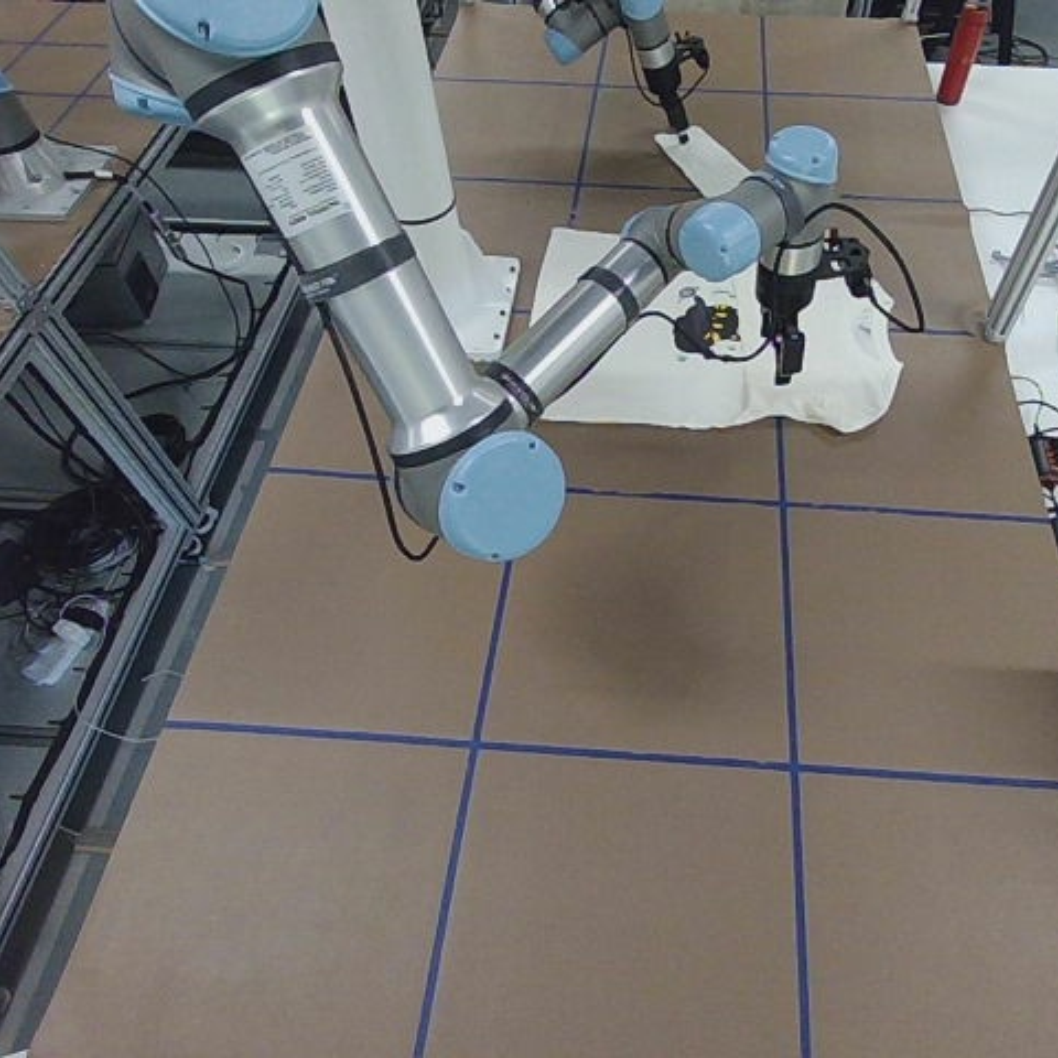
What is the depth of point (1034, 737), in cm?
102.7
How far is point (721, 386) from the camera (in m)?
1.370
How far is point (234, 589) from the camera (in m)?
1.144
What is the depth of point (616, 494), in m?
1.243
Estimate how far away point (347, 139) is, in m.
0.603
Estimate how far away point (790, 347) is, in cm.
101.1
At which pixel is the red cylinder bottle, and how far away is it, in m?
(970, 34), 1.963 m
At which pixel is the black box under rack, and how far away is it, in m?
(120, 292), 2.407 m
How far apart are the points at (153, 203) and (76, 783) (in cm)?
128.5
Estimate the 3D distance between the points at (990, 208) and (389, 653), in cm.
161.7
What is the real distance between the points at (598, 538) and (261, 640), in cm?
48.1
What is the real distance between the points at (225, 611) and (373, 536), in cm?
21.9
